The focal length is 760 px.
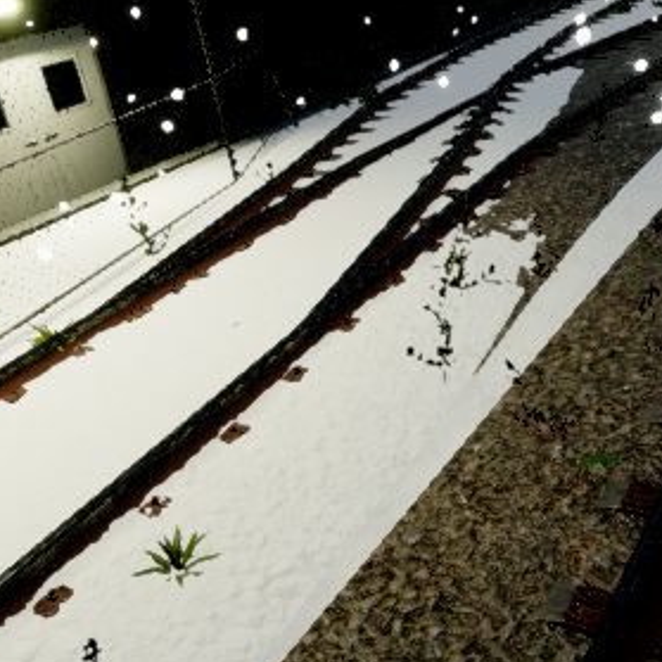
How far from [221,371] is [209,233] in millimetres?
3029

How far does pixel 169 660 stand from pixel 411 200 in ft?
17.3

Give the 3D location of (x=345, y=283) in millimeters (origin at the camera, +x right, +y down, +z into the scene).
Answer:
(90, -351, 5889)

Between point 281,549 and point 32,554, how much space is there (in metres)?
1.18

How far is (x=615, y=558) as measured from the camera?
3118 millimetres

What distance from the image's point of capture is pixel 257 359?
17.6 ft

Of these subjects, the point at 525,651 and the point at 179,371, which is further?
the point at 179,371

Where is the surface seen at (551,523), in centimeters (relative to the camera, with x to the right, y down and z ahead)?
(97, 86, 340)

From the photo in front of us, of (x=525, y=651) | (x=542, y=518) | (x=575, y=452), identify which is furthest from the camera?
(x=575, y=452)

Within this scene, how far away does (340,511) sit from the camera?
12.5 feet

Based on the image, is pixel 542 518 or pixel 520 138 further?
pixel 520 138

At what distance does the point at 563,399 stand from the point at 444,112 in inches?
300

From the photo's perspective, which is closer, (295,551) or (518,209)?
(295,551)

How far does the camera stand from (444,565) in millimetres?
3342

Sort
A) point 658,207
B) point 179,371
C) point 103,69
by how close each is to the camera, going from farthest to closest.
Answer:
point 103,69 → point 658,207 → point 179,371

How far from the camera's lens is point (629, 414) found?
4.05 metres

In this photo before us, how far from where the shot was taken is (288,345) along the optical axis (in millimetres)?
5087

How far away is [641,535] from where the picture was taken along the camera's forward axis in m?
2.94

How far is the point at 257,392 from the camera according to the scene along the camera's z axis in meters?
4.82

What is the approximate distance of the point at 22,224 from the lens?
37.5ft

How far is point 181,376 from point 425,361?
1.77m

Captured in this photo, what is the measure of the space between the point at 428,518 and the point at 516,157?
5656 mm

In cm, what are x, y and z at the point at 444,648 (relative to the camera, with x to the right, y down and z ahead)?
(43, 123, 289)
